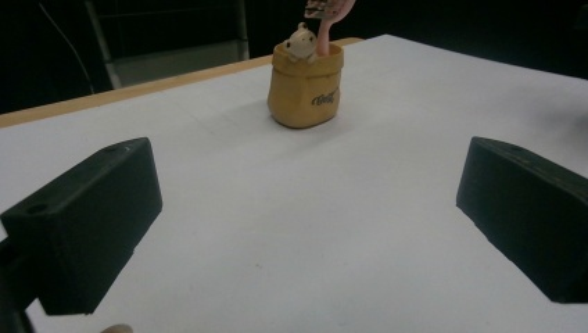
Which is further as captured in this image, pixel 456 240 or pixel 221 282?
pixel 456 240

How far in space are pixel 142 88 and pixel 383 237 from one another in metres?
0.438

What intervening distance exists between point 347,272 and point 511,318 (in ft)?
0.309

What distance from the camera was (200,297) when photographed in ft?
0.579

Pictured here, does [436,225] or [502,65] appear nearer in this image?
[436,225]

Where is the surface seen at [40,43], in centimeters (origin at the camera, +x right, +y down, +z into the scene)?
(-107.9, -52.5, 127.1)

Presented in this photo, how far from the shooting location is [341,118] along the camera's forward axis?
0.364 meters

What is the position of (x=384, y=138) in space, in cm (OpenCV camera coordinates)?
(9.8, -3.2, 32.9)

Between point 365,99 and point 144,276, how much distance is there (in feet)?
1.104

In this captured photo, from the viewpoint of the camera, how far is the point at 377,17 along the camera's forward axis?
1375 mm

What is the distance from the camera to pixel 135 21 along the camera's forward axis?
146.5cm

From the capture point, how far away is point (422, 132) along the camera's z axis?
339 millimetres

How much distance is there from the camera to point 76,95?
143.5 centimetres

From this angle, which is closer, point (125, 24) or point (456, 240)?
point (456, 240)

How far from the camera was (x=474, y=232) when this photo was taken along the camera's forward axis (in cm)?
22.1

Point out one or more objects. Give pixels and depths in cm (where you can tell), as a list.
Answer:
- pink brush handle (326, 31)
- tan pouch-shaped holder (305, 90): 31.2 cm
- white table (291, 208): 23.8 cm

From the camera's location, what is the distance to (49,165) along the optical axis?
0.905 ft

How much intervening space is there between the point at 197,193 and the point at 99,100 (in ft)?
0.919
